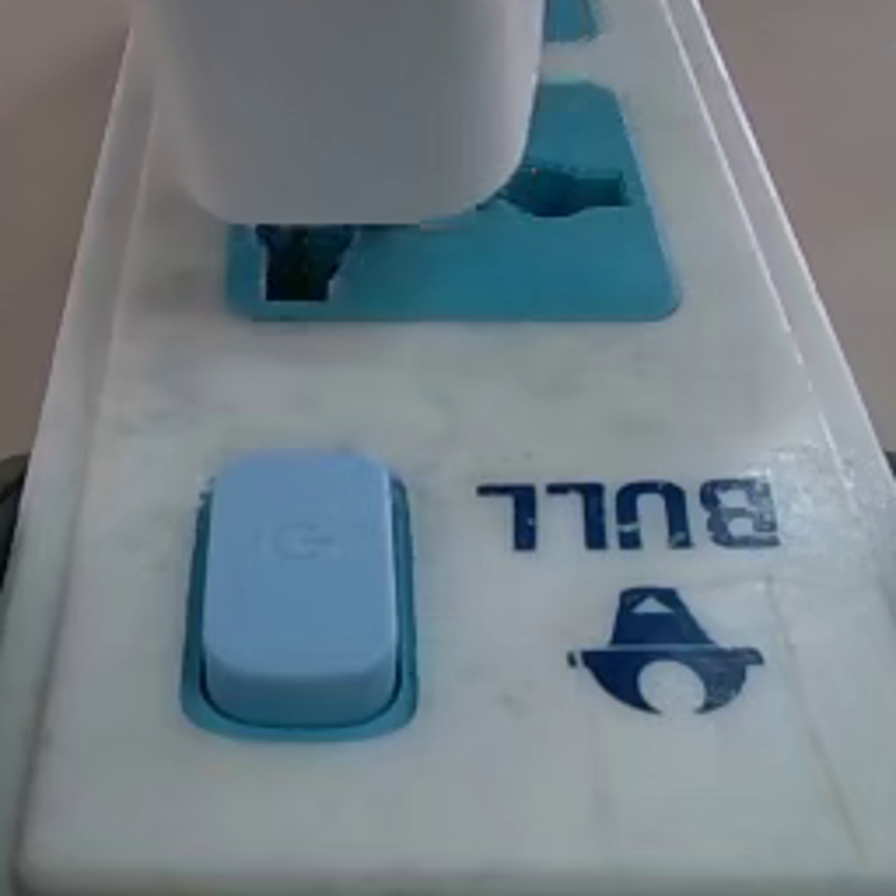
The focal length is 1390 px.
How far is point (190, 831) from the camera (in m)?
0.072
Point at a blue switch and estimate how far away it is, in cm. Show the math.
Position in the image: (302, 558)
Endpoints: (197, 589), (407, 589)
Size in the image = 407 - 197 = 210 px
Physical size ≈ 1.2 cm
Depth = focal length × physical size / size in the image = 1390 × 1.2 / 210 = 7.9 cm
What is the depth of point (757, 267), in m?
0.107
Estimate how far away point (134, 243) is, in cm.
11.3
